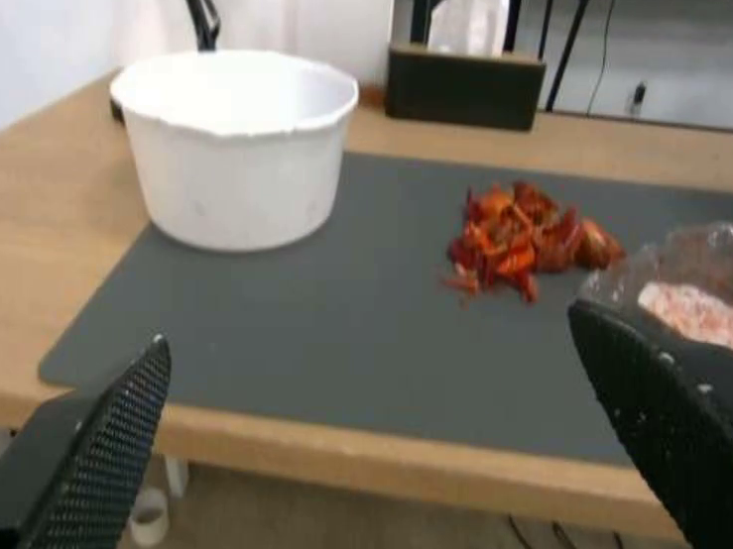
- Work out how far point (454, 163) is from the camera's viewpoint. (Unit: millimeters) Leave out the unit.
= 628
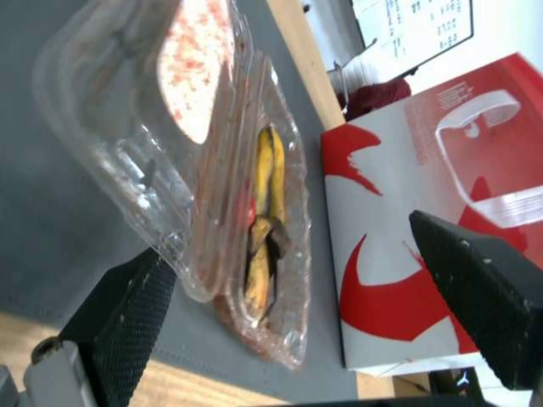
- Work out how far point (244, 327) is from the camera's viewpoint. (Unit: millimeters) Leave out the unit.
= 156
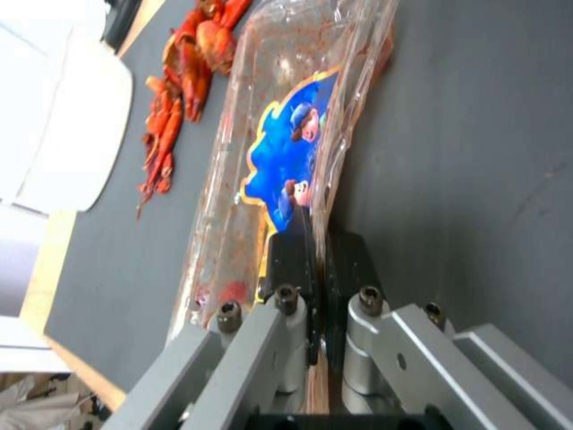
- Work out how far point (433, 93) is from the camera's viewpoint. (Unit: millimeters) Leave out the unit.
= 127
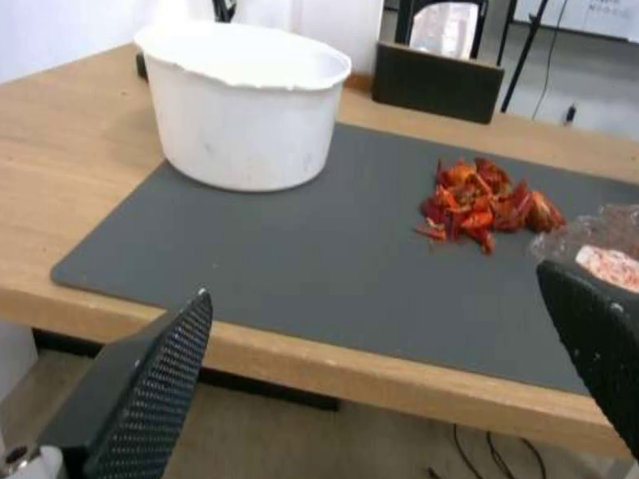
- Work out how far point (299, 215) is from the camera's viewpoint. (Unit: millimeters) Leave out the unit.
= 380
